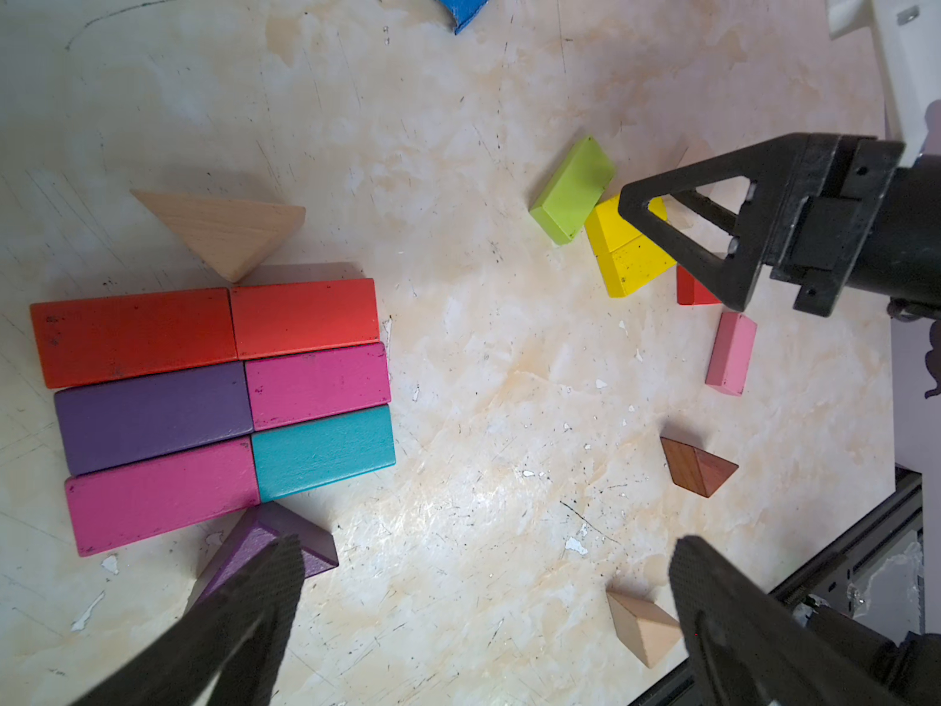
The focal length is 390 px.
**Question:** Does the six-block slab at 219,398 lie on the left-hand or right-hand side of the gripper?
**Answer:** Left, judging by the image.

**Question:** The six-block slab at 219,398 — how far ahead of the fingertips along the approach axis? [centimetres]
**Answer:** Approx. 7.2cm.

